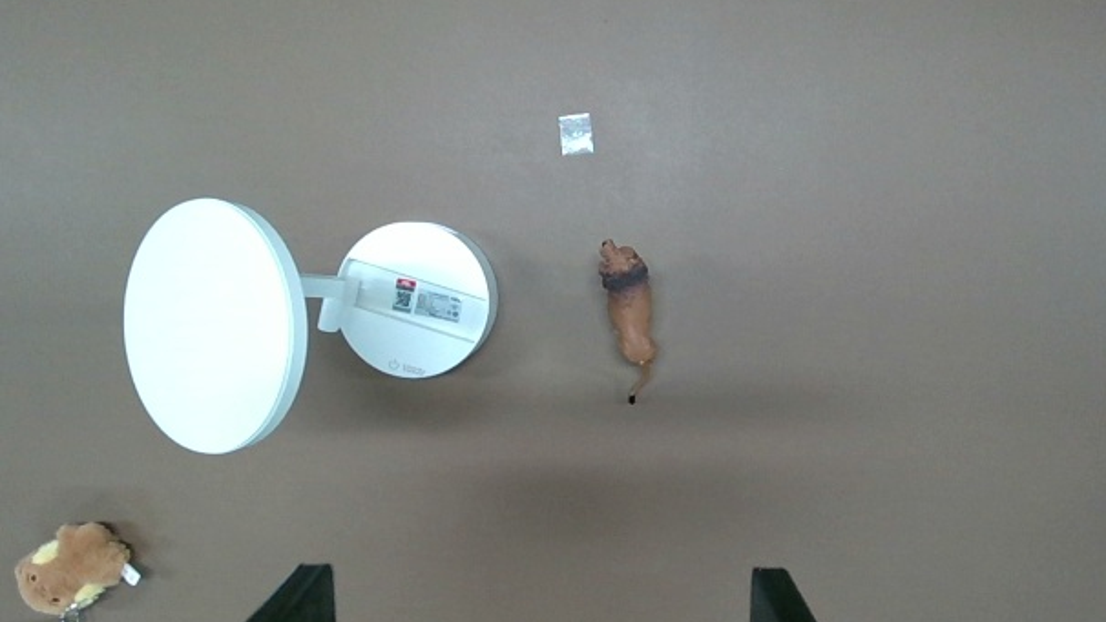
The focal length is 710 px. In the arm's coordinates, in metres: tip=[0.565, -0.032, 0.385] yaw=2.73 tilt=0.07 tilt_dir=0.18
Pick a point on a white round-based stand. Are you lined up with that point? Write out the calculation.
White round-based stand: at (212, 316)
Spot straight below the gripper: (604, 333)
Gap right in the image ≈ -0.169 m
Gap up in the image ≈ 0.045 m
Image right, in the arm's axes = (cos(yaw), sin(yaw)) = (cos(2.73), sin(2.73)) = (-0.916, 0.400)
Image up, in the arm's axes = (-sin(yaw), cos(yaw)) = (-0.400, -0.916)
Move = gap right * image right + gap up * image up = -0.169 * (-0.916, 0.400) + 0.045 * (-0.400, -0.916) = (0.137, -0.109) m
Goal = tip + move = (0.565, -0.032) + (0.137, -0.109) = (0.702, -0.141) m
Length of the move = sqrt(0.137^2 + (-0.109)^2) = 0.175 m
Lined up (within 0.02 m)? 0.175 >= 0.02, so no
